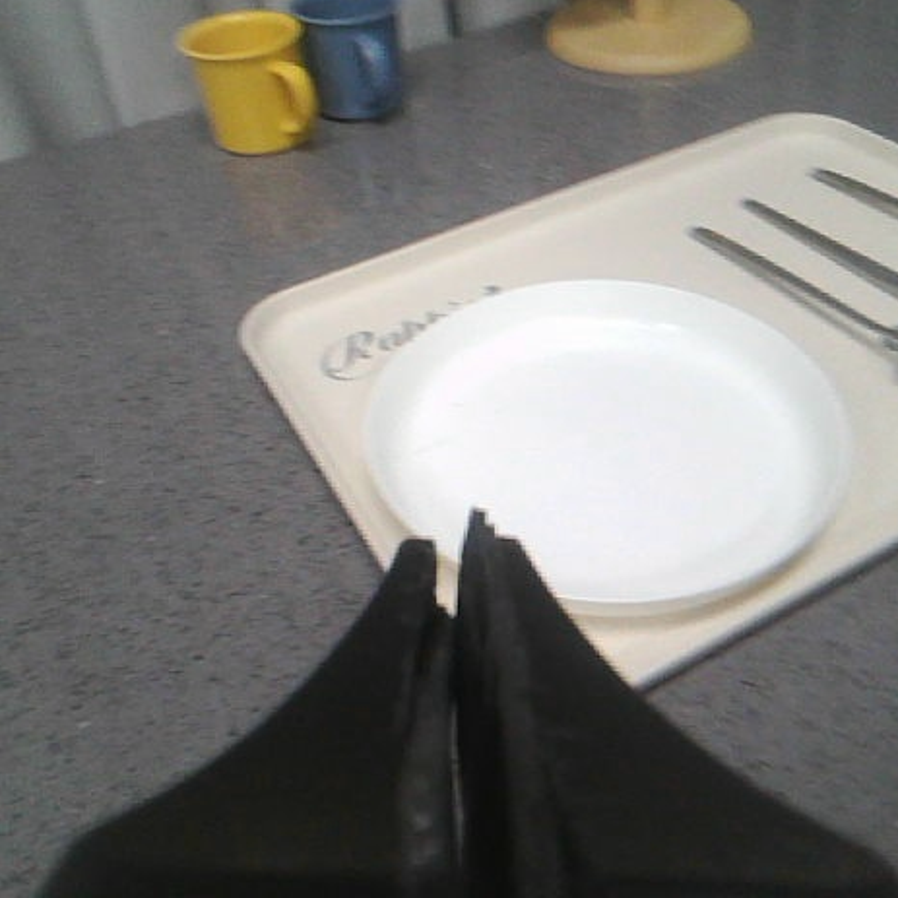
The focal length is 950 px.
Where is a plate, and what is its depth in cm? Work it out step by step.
Position in the image: (609, 435)
Endpoints: (397, 345), (820, 536)
Apparent size = sqrt((820 - 397)**2 + (536 - 345)**2) = 464 px
Physical size ~ 18.7 cm
Depth = focal length * physical size / apparent size = 950 * 18.7 / 464 = 38.3 cm
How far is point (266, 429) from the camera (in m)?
0.41
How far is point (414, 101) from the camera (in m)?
0.67
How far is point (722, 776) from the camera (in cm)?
6.9
